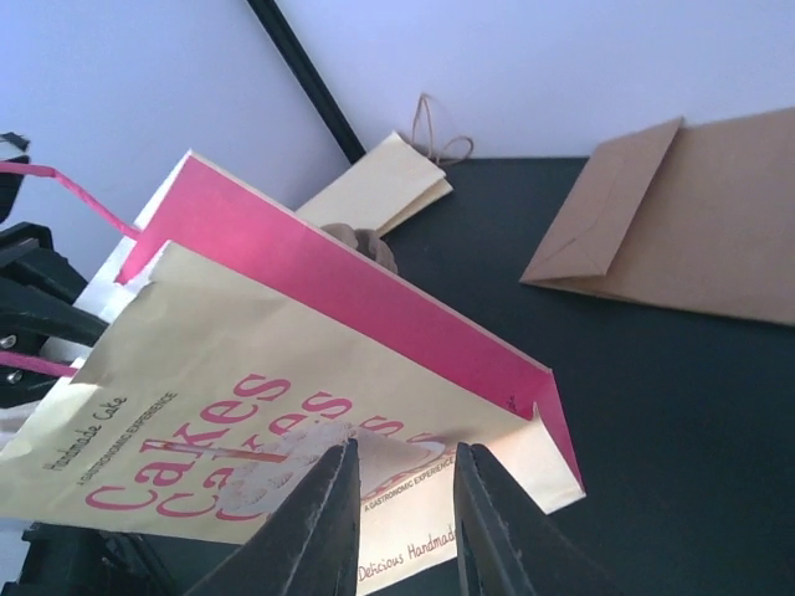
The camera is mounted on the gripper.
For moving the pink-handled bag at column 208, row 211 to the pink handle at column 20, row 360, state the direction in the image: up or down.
down

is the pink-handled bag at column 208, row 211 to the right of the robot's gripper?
no

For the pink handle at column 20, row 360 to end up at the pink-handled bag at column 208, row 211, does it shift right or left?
right

